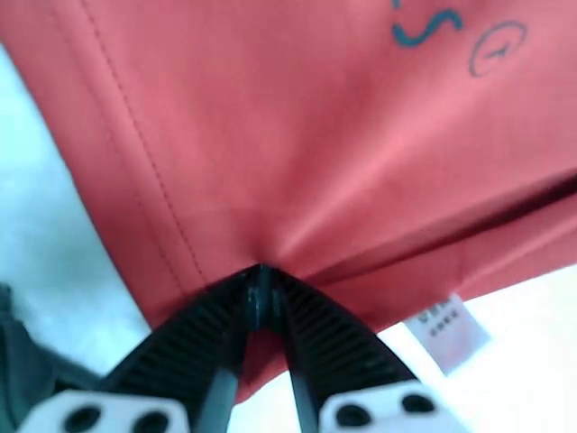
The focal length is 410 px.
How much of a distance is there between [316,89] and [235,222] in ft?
0.146

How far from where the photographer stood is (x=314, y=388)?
0.081 meters

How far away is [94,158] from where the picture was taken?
0.098 metres

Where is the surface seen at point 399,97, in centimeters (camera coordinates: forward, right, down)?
(10.3, 2.8, -3.0)

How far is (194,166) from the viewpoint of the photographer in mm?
107

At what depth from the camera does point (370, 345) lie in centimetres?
9.2

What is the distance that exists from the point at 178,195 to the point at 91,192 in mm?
21

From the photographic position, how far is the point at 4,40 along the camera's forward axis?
0.270 ft

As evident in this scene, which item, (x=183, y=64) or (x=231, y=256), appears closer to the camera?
(x=183, y=64)

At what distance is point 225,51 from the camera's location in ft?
0.304

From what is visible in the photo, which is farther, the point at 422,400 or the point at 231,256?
the point at 231,256

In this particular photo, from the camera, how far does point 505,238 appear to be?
13.5cm

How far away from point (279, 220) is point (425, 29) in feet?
0.204

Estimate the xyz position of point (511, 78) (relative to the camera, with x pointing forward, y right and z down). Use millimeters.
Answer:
(106, 58, -36)

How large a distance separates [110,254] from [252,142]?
0.173 feet

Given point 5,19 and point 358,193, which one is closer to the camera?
point 5,19

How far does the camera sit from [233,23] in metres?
0.090

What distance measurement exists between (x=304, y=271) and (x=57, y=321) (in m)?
0.078

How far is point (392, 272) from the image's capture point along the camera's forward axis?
0.140 metres

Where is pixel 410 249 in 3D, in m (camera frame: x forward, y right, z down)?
(0.138, 0.042, 0.011)

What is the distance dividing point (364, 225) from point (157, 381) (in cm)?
7.5
